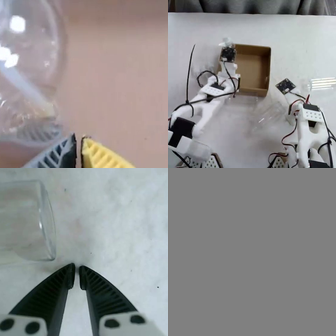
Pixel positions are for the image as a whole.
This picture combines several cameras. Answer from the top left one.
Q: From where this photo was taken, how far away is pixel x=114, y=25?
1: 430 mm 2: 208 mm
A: 2: 208 mm
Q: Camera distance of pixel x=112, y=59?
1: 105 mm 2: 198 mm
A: 2: 198 mm
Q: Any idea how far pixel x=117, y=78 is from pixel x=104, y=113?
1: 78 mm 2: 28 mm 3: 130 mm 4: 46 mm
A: 2: 28 mm
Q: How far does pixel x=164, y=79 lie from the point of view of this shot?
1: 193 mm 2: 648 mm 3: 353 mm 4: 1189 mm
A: 1: 193 mm
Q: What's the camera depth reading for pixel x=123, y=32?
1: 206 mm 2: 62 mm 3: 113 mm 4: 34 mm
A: 1: 206 mm
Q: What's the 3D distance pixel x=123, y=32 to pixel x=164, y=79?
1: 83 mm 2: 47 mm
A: 2: 47 mm
